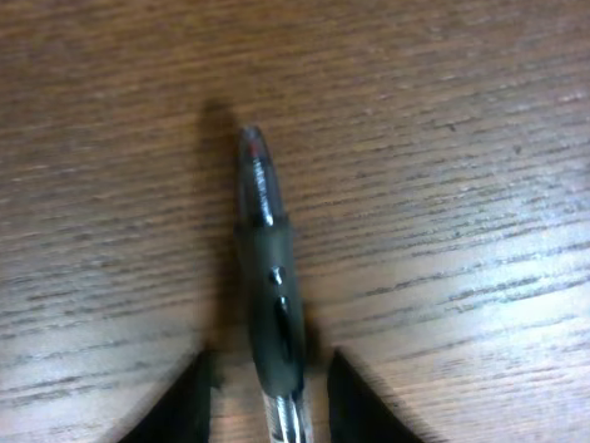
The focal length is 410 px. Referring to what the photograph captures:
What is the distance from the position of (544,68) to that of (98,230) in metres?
0.092

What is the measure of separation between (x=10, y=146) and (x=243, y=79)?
0.148ft

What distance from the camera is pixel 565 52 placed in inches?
3.09

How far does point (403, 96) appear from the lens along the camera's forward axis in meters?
0.078

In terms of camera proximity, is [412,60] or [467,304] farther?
[467,304]

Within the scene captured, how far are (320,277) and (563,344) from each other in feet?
0.220

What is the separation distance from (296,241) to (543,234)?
55 millimetres

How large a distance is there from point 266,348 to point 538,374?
0.076 metres

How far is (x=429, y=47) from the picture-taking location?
0.247 feet

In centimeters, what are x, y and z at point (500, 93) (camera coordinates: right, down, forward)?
(3.9, -2.5, 8.0)

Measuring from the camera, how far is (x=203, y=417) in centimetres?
7.0

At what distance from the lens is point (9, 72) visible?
6.8 centimetres

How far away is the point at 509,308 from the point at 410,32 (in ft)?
0.222

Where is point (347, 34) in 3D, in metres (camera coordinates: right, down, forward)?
(0.009, -0.033, 0.073)

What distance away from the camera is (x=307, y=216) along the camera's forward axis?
0.085 m

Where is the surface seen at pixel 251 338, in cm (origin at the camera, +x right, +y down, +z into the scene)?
(-0.9, 2.4, 8.5)

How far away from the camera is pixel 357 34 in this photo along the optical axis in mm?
73

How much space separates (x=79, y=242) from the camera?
3.19 inches

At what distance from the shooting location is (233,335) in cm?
9.4

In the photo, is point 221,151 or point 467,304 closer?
point 221,151
